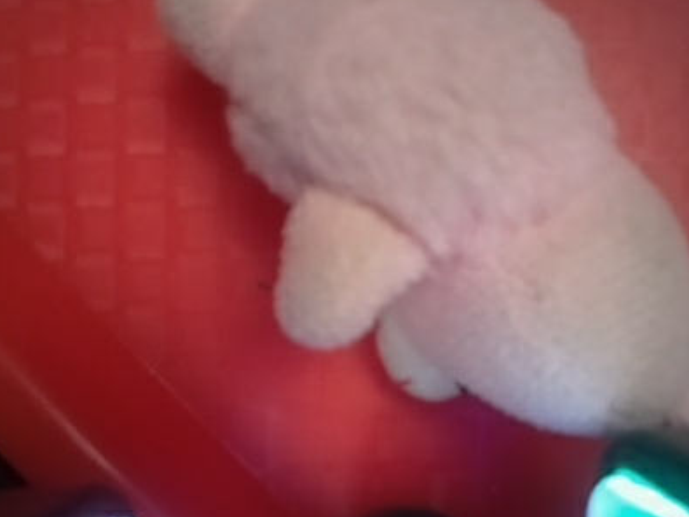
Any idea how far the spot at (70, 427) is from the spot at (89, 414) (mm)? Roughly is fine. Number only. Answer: 3
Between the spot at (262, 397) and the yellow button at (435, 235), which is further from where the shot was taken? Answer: Not visible.
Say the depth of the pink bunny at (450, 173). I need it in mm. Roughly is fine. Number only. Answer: 59
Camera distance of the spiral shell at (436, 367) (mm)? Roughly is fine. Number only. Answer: No spiral shell in this image.
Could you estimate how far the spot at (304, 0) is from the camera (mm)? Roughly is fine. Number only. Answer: 64
